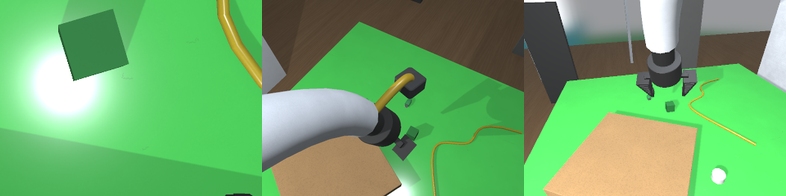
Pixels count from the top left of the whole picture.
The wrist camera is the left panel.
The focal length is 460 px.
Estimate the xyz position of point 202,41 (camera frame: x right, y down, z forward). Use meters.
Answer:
(0.031, -0.025, 0.207)

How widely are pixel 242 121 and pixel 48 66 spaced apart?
90 millimetres

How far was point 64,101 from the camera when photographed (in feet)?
0.651

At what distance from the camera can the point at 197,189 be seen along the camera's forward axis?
0.683 ft

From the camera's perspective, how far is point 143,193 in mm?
205

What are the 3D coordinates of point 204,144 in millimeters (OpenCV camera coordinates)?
(33, 21, 208)

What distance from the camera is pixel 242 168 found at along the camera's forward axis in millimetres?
211

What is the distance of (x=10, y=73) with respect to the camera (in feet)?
0.639

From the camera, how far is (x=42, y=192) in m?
0.198

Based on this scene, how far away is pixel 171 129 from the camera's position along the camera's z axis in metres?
0.206

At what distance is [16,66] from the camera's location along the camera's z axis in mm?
195

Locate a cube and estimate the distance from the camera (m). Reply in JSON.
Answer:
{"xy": [92, 44], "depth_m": 0.178}

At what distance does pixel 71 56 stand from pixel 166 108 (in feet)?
0.172
